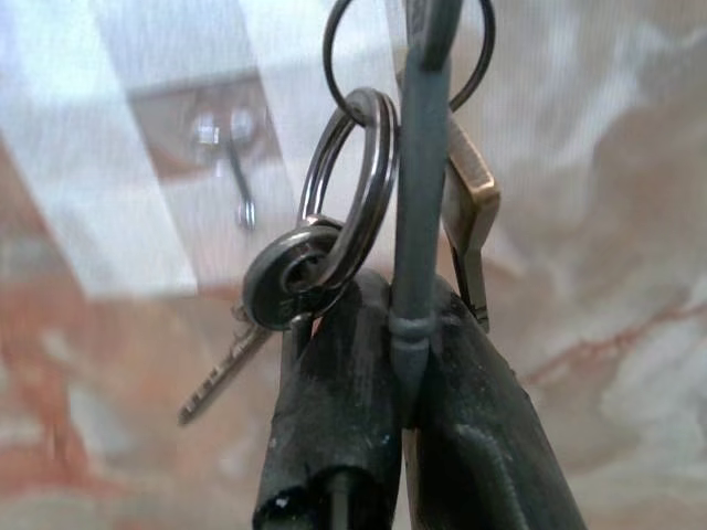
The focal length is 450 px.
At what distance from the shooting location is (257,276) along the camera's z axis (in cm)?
7.9

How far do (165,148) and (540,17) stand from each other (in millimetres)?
125

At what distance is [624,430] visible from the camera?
0.203 m

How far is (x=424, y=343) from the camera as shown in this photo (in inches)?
2.68

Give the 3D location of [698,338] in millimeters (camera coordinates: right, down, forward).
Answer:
(141, 34, 180)

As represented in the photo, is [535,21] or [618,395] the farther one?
[618,395]

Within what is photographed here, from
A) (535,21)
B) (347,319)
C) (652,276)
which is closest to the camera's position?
(347,319)

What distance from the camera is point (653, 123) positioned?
14.9cm

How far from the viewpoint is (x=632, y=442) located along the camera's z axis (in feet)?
0.678

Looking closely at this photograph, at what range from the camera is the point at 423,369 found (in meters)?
0.069

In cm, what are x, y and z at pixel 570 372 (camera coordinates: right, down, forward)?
(9.5, 5.1, 19.2)

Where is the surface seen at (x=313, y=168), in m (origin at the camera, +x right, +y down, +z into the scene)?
(-0.009, -0.019, 0.098)

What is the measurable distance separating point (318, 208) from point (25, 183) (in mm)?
113

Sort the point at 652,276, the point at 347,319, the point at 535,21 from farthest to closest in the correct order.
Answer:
the point at 652,276, the point at 535,21, the point at 347,319

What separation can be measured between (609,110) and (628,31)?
0.077 ft

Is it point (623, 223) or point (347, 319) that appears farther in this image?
point (623, 223)

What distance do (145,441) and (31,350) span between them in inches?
2.49

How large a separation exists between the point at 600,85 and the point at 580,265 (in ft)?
0.219

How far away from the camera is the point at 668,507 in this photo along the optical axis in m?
0.226

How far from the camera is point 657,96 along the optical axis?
0.145 metres

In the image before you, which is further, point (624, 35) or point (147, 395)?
point (147, 395)

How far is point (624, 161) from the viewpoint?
155 millimetres

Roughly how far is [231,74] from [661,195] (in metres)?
0.155
